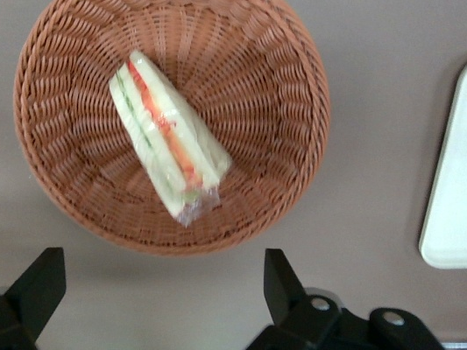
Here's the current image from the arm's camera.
Q: Does the basket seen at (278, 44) appear on the right-hand side relative to the gripper? Format: JSON
A: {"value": true}
Q: How far is the sandwich beyond where the jaws currently end, along the gripper axis? Report lengths in millimetres. Format: JSON
A: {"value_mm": 117}
Q: After going 200mm forward, am I still short of the basket? Format: JSON
A: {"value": false}
